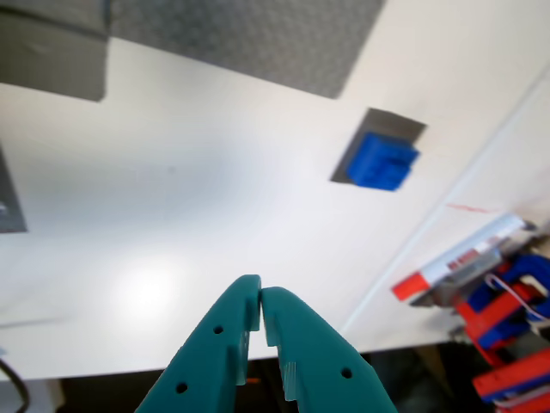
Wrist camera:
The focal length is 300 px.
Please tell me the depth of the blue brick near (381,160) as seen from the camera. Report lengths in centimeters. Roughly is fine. Close to 17 centimeters.
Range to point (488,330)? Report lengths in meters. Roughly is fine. 0.31 meters from the camera.
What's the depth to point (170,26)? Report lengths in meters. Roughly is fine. Roughly 0.12 meters from the viewpoint.
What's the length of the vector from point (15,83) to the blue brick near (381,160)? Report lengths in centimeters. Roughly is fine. ~17 centimeters
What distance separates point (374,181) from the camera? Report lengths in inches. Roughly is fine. 7 inches, roughly.
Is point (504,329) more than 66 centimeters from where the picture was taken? No
